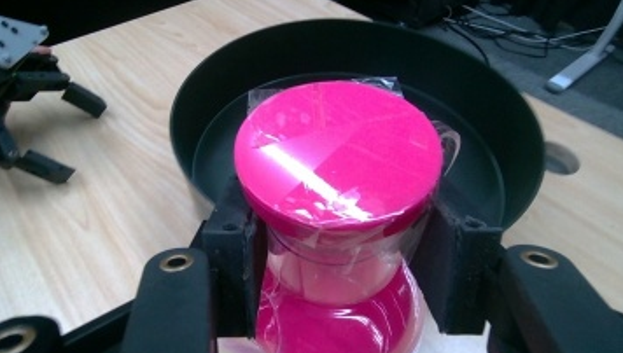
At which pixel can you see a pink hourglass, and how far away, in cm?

[338, 222], 6.7 centimeters

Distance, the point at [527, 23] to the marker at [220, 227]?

No marker in view, so I can't say.

